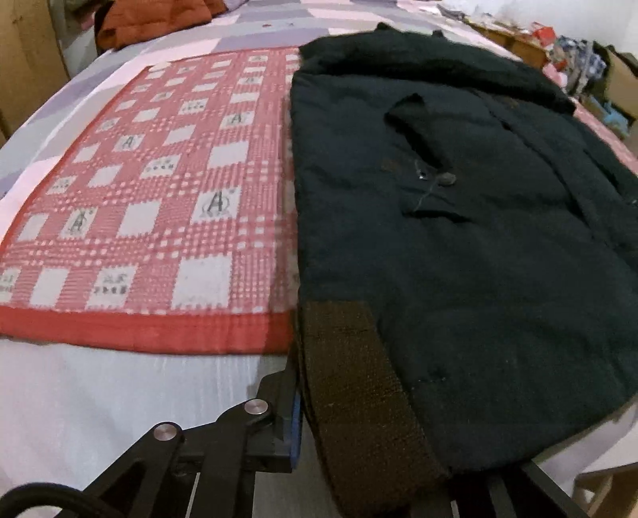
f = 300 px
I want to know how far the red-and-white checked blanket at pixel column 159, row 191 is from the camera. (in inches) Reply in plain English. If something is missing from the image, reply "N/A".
From the lens, the red-and-white checked blanket at pixel column 159, row 191 is about 9.3 inches away.
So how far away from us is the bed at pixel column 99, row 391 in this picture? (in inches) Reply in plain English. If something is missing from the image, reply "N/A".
The bed at pixel column 99, row 391 is at a depth of 5.3 inches.
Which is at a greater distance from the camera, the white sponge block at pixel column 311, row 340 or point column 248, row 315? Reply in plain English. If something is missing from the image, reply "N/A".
N/A
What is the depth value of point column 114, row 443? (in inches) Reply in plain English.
The range from the camera to point column 114, row 443 is 4.7 inches.
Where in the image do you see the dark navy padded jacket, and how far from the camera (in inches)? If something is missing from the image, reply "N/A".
column 458, row 247, 6.8 inches
